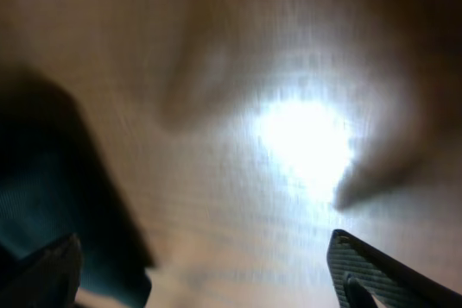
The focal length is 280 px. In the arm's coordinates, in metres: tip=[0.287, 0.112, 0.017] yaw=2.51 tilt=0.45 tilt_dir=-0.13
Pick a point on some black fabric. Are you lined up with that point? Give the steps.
Black fabric: pixel (16, 173)
Where the gripper would land: (232, 192)
Error right in the image ≈ -0.113 m
Error up in the image ≈ -0.015 m, ignoring height (the point only appears above the landing spot because of the viewpoint)
Image right, in the arm's axes = (cos(yaw), sin(yaw)) = (cos(2.51), sin(2.51)) = (-0.807, 0.590)
Image up, in the arm's axes = (-sin(yaw), cos(yaw)) = (-0.590, -0.807)
Move = error right · image right + error up · image up = -0.113 · (-0.807, 0.590) + (-0.015) · (-0.590, -0.807) = (0.100, -0.055) m
Goal = tip + move = (0.287, 0.112) + (0.100, -0.055) = (0.387, 0.057) m
Distance to move = √(0.100² + (-0.055)²) = 0.114 m
Lined up (within 0.02 m)? 0.114 ≥ 0.02, so no
